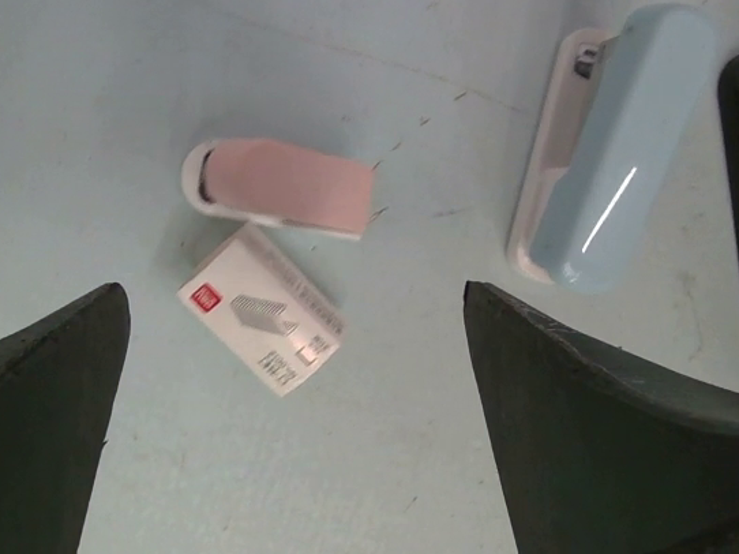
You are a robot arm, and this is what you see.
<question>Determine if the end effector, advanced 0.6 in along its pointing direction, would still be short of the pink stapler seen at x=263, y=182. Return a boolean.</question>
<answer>True</answer>
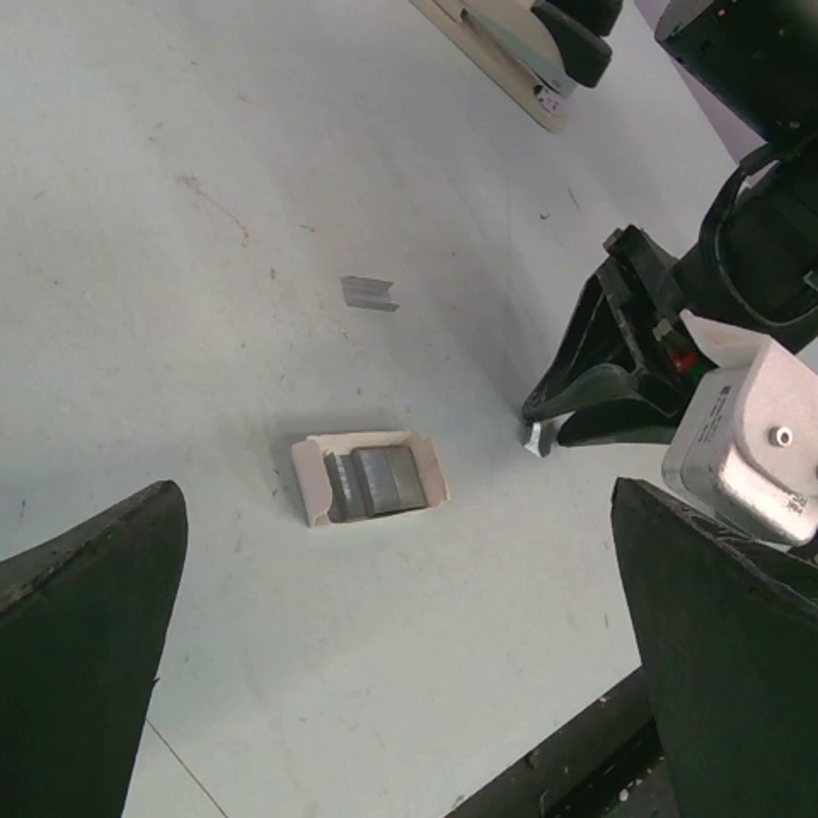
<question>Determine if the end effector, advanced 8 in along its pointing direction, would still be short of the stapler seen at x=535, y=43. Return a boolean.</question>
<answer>True</answer>
